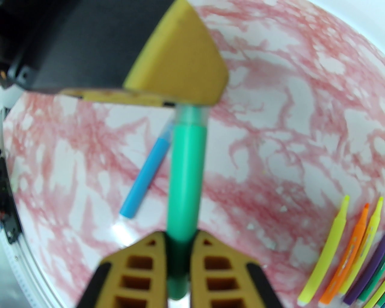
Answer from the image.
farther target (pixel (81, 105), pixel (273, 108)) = pixel (81, 105)
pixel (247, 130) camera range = 20.5 cm
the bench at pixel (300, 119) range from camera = 19.2 cm
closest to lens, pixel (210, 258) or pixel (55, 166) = pixel (210, 258)
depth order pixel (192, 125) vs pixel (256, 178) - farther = pixel (256, 178)
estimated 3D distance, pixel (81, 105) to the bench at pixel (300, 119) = 30.7 cm
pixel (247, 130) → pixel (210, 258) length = 16.1 cm
